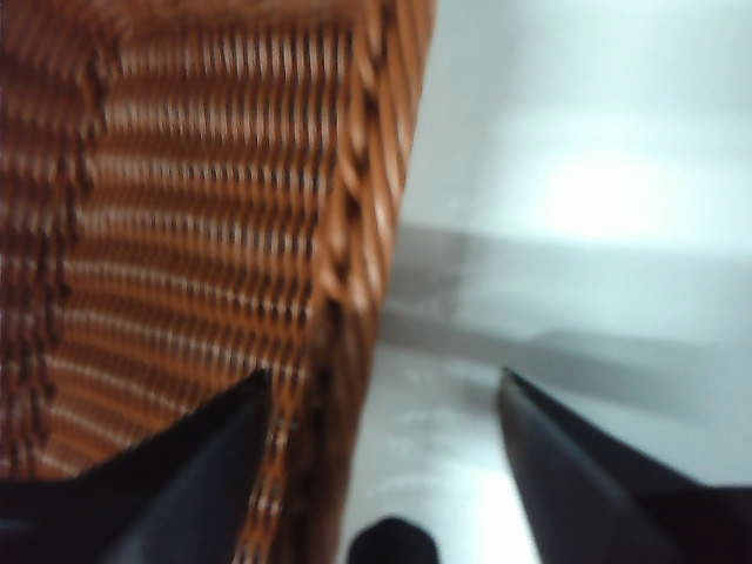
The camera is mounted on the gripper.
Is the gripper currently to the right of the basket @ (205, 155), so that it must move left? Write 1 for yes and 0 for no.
1
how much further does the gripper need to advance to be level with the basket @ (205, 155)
0.094 m
